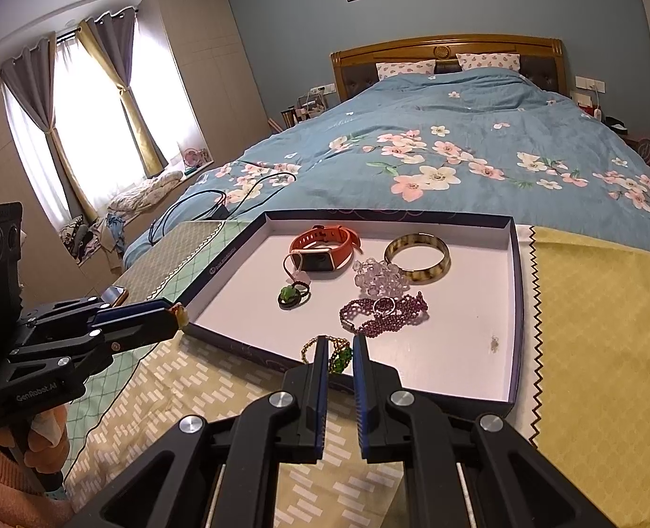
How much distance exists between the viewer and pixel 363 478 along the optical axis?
13.3 cm

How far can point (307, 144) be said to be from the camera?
1118 millimetres

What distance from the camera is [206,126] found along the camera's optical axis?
7.287 ft

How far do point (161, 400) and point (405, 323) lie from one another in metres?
0.225

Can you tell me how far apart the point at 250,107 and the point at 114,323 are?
299.4cm

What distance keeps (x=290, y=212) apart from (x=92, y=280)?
80.39 inches

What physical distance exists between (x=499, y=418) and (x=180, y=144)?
302.5 centimetres

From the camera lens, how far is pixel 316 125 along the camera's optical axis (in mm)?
1298

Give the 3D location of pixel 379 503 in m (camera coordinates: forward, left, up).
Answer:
(0.118, -0.028, -0.133)

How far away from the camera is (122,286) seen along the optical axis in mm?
411

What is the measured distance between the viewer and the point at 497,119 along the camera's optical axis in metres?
0.886

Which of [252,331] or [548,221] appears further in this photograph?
[548,221]

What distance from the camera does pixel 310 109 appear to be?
236.3 centimetres

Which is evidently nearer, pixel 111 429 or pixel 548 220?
pixel 111 429

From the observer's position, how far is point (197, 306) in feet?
0.956

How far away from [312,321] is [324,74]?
260.4cm

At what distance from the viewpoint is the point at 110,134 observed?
1.808m

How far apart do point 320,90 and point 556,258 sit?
8.592 feet

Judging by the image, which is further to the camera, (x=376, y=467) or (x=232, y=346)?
(x=232, y=346)

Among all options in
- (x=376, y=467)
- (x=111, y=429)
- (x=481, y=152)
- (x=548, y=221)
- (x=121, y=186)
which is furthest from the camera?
(x=121, y=186)

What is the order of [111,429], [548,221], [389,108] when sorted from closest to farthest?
[111,429], [548,221], [389,108]

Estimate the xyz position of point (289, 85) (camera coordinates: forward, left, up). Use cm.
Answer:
(241.5, 35.6, 172.4)

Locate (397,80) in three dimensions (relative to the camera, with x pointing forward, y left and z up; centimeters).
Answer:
(161.7, -46.4, 123.2)
